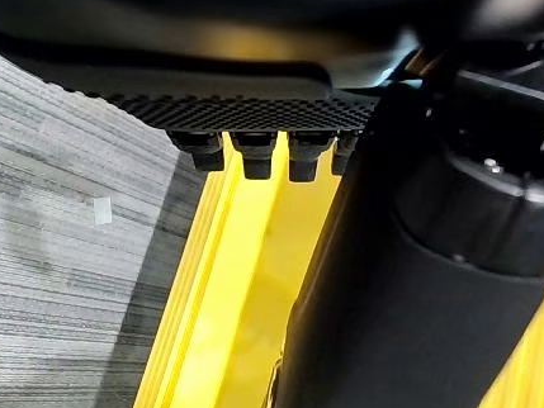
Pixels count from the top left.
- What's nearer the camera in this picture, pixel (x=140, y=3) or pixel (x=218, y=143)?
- Pixel (x=140, y=3)
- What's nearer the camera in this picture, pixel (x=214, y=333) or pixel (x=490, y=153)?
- Pixel (x=490, y=153)
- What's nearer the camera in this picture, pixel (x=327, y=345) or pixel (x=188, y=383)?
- Pixel (x=327, y=345)
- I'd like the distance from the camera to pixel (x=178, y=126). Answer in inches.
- Approximately 4.0 inches
